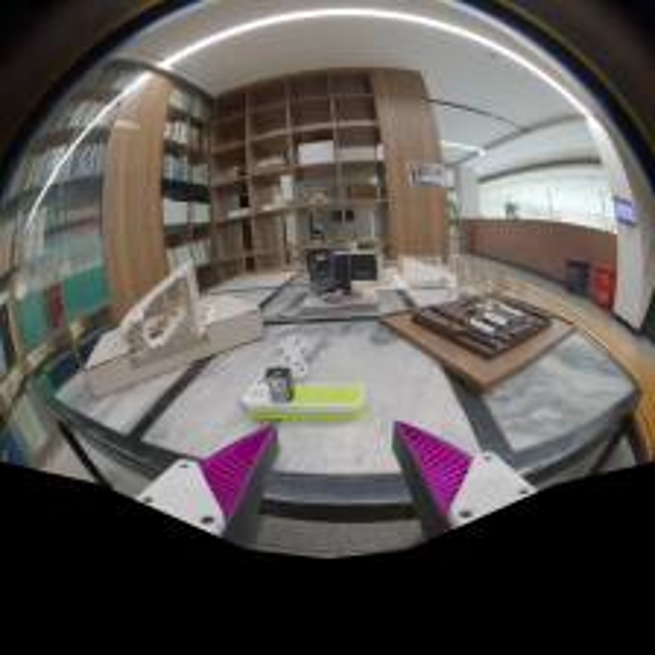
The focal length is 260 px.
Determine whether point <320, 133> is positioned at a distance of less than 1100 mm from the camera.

no

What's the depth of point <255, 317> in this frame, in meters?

around 0.71 m

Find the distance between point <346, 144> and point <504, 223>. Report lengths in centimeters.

around 450 cm

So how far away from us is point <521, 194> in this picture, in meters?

around 4.30 m

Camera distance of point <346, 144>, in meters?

around 2.93 m

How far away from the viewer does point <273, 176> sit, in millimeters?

around 2821 mm

